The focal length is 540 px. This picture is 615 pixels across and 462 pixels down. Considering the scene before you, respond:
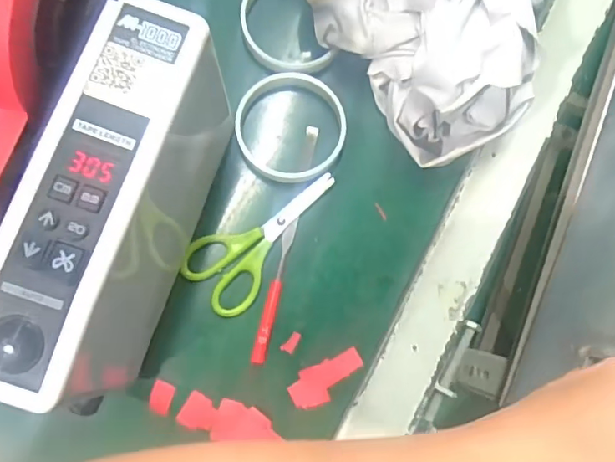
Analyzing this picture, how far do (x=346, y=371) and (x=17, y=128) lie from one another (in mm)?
264

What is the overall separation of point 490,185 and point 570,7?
0.569 feet

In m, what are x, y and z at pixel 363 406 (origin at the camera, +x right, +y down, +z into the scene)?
(0.042, 0.129, 0.392)

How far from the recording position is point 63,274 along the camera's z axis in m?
0.252

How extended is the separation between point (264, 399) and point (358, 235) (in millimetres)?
142

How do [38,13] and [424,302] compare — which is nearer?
[38,13]

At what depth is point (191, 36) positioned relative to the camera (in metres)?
0.279

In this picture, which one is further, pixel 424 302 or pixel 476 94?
pixel 424 302

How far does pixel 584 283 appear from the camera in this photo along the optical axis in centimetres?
37.5

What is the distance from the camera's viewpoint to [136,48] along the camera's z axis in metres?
0.274

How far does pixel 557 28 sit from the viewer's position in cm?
44.5

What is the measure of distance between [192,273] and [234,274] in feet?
0.100

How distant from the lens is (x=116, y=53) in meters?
0.273

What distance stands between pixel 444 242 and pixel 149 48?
0.253 metres

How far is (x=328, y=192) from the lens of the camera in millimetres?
416

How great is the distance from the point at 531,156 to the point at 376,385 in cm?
21.9

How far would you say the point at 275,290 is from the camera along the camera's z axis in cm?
40.1

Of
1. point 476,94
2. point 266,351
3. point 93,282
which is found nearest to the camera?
point 93,282

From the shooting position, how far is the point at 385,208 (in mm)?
424

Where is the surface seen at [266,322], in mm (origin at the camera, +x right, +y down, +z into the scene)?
(-29, 67, 395)

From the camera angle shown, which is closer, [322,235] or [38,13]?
[38,13]

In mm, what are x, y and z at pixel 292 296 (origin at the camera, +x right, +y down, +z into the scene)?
(-11, 49, 404)

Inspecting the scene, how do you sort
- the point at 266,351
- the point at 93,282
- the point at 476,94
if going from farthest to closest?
the point at 266,351 → the point at 476,94 → the point at 93,282
